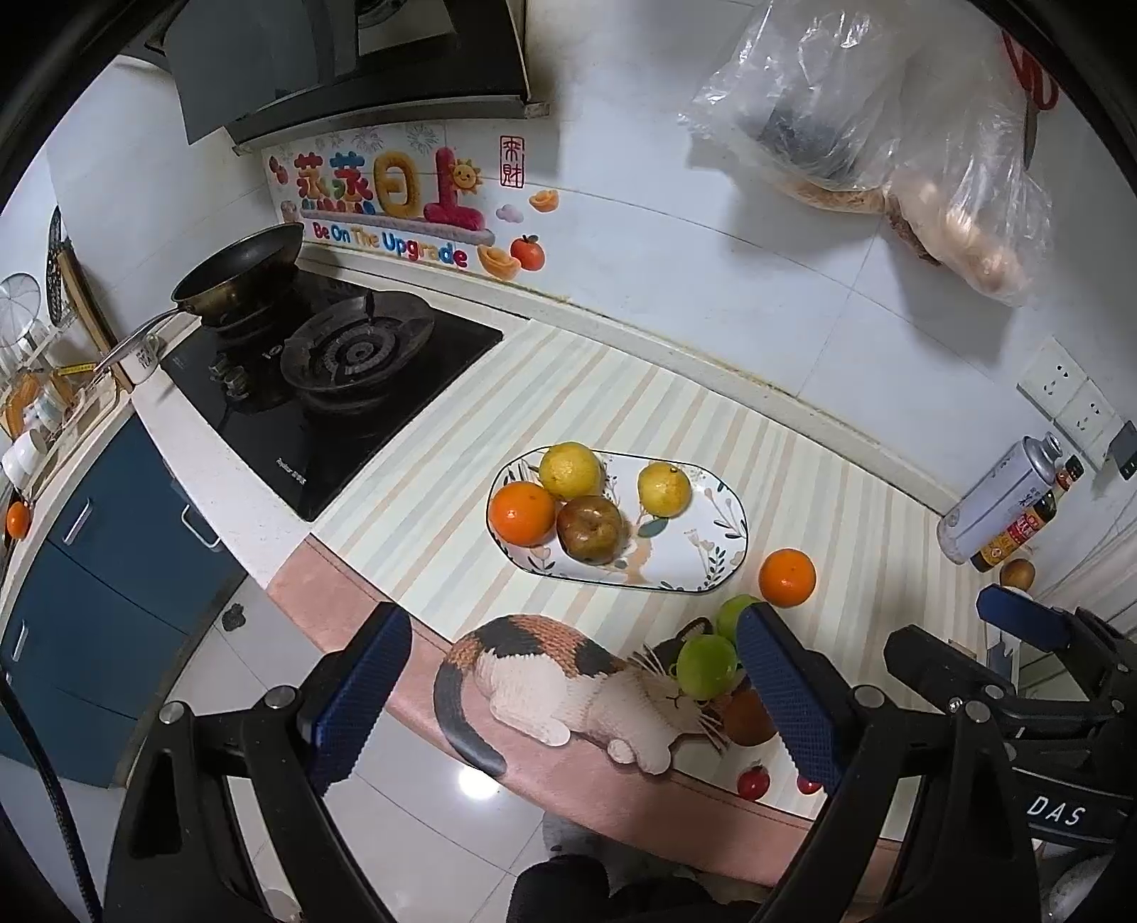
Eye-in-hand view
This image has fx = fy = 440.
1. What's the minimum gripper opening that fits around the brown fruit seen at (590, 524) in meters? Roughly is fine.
0.07 m
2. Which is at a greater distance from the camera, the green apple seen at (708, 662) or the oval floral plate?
The oval floral plate
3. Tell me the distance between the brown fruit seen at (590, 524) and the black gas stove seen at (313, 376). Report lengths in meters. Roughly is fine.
0.46 m
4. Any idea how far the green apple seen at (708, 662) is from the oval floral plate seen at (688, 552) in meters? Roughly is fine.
0.13 m
